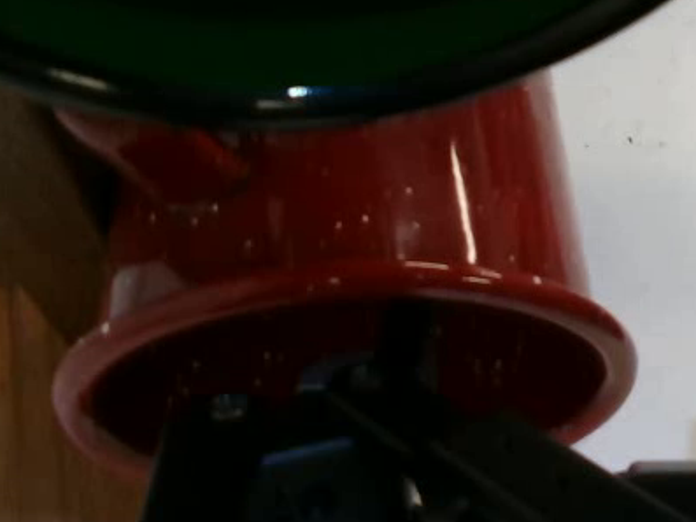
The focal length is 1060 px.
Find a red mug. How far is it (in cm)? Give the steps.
Pixel: (267, 246)
Edges: (106, 293), (580, 258)
Size in the image = √((580 - 106)² + (293 - 258)²) = 475 px
True size ≈ 7.5 cm
Distance = focal length × true size / size in the image = 1060 × 7.5 / 475 = 16.7 cm
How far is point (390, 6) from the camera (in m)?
0.101
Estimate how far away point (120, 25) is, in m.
0.097
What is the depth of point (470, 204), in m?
0.163
